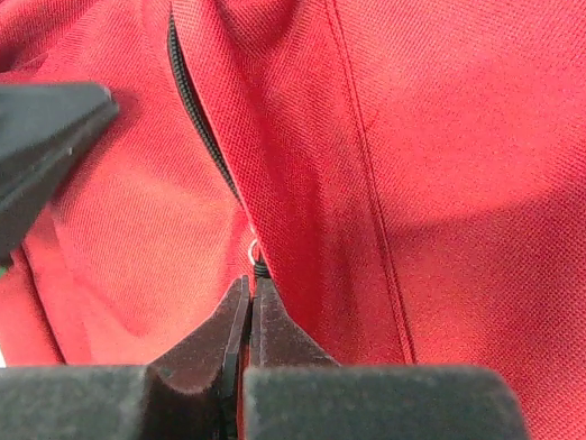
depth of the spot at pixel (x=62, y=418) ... 3 cm
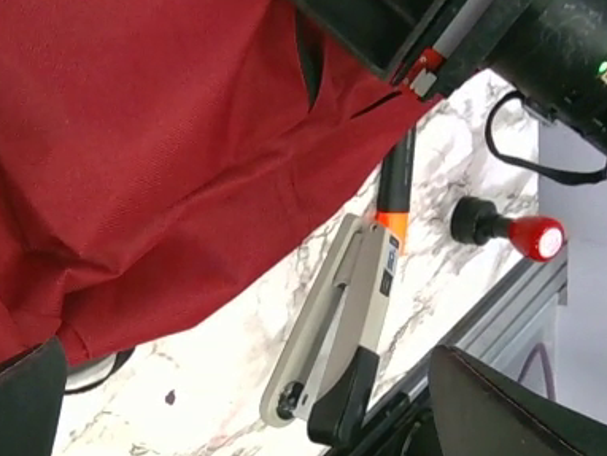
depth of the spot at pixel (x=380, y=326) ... 41 cm
